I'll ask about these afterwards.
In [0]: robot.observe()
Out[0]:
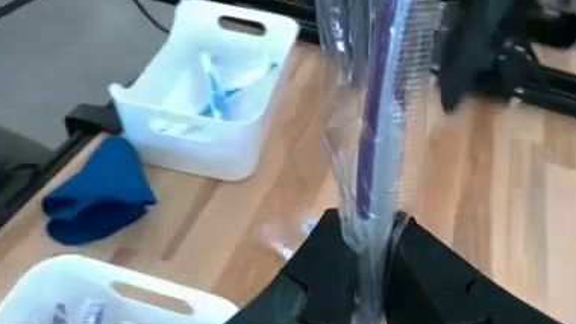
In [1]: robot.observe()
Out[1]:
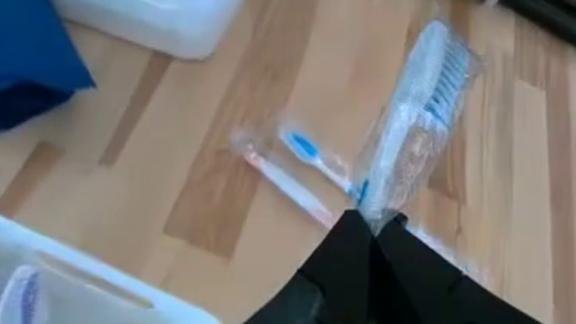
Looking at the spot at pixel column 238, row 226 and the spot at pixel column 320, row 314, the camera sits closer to the spot at pixel column 320, row 314.
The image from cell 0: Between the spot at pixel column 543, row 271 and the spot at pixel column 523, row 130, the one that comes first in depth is the spot at pixel column 543, row 271.
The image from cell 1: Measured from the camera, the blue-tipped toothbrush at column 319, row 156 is 37.0 cm away.
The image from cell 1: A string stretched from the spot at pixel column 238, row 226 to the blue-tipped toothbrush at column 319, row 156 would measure 8.6 cm.
